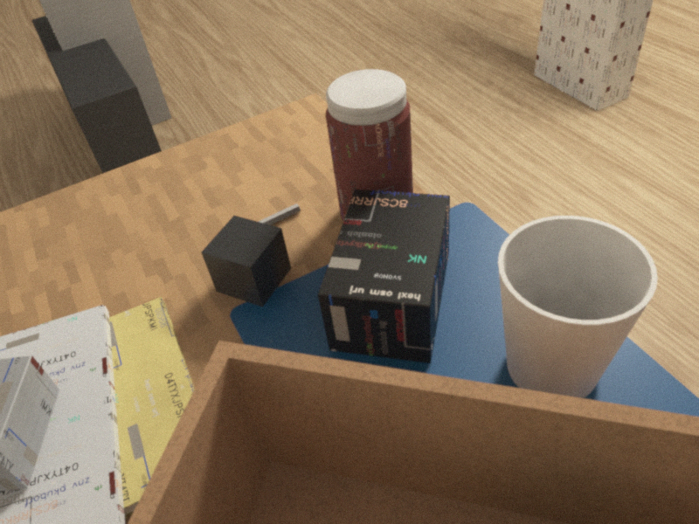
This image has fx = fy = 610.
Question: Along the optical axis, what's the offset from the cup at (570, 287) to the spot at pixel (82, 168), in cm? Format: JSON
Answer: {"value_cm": 137.4}

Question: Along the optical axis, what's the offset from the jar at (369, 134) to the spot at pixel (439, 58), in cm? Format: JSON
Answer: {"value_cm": 157.2}

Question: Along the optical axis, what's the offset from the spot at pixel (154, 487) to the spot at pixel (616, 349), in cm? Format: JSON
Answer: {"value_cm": 9.8}

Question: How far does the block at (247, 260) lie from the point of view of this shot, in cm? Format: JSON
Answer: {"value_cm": 47.2}

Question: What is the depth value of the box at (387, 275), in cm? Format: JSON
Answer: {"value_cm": 42.1}

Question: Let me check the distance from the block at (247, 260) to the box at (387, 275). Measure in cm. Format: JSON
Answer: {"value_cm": 11.8}

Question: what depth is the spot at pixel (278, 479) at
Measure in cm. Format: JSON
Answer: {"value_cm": 39.1}

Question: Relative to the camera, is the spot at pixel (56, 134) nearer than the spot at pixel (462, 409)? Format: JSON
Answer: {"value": false}

